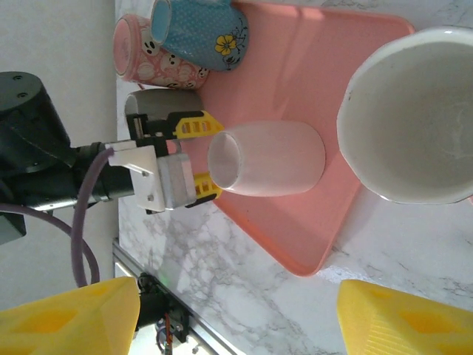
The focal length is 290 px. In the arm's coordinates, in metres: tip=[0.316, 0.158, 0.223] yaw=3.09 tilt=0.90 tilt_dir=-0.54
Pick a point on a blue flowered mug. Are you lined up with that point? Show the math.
Blue flowered mug: pixel (204, 31)
Spot straight below the gripper: (434, 215)
Gap right in the image ~ -0.213 m
Gap up in the image ~ 0.194 m
Image right, in the arm's axes = (cos(yaw), sin(yaw)) = (cos(3.09), sin(3.09)) = (-0.999, 0.052)
Image up, in the arm's axes = (-sin(yaw), cos(yaw)) = (-0.052, -0.999)
Move = gap right * image right + gap up * image up = -0.213 * (-0.999, 0.052) + 0.194 * (-0.052, -0.999) = (0.203, -0.205) m
Target = tip + move = (0.316, 0.158) + (0.203, -0.205) = (0.519, -0.047) m
Length of the move = sqrt(0.203**2 + (-0.205)**2) = 0.289 m
Lined up (within 0.02 m)? 0.289 >= 0.02, so no
